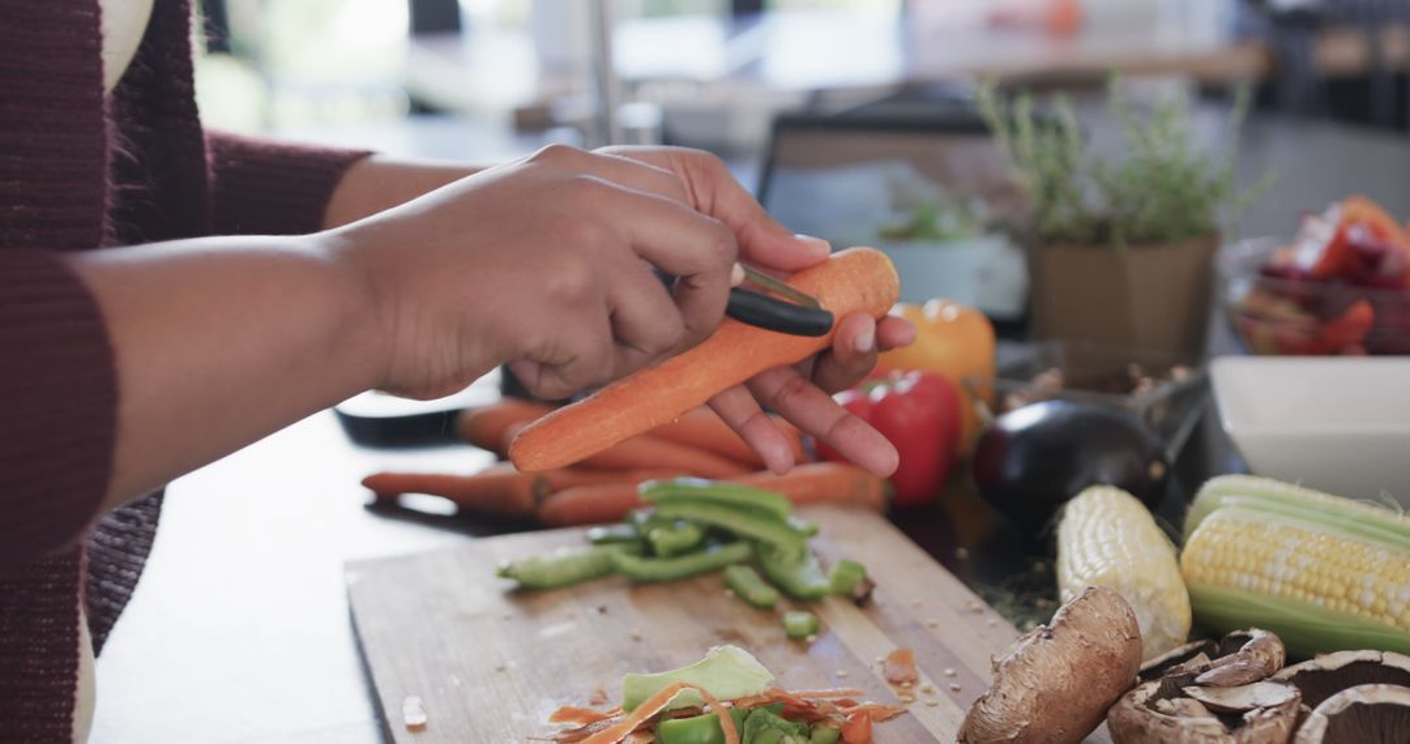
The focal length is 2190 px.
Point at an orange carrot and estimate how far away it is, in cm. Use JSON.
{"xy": [704, 367], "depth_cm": 96.8}
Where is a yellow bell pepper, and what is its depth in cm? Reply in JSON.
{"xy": [948, 351], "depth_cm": 131.7}
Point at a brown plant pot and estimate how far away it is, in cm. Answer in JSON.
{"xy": [1126, 294], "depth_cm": 135.7}
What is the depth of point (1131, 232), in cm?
136.9
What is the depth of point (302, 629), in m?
1.082
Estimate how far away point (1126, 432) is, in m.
1.122
